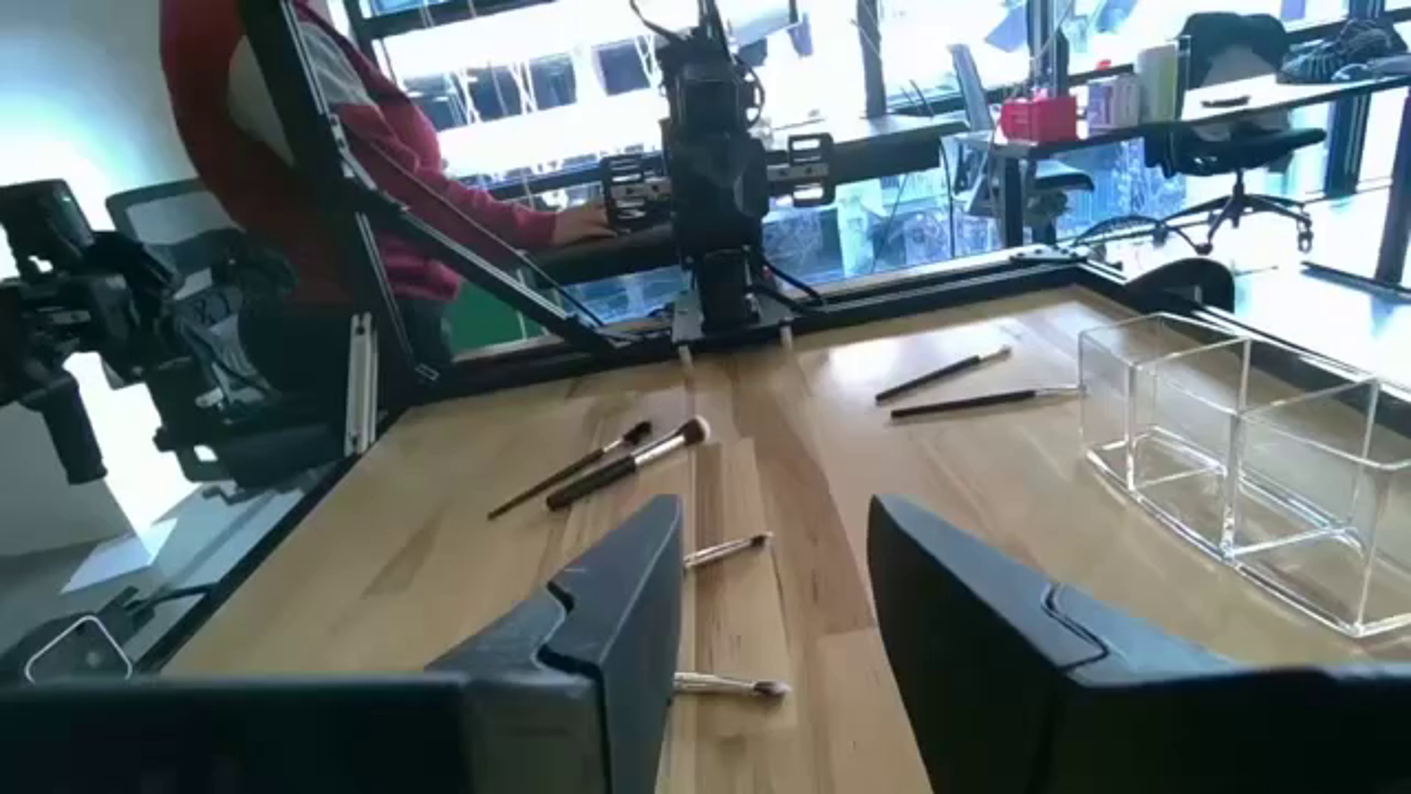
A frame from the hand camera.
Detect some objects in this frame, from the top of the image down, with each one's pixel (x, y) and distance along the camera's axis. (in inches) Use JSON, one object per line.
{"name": "black office chair", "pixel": [1224, 47], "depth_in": 123.4}
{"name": "black office chair", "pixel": [1052, 177], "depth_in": 114.6}
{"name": "makeup brush", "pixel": [695, 431], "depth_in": 22.1}
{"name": "clear acrylic organizer", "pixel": [1282, 464], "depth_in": 15.7}
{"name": "makeup brush", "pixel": [684, 682], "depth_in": 12.8}

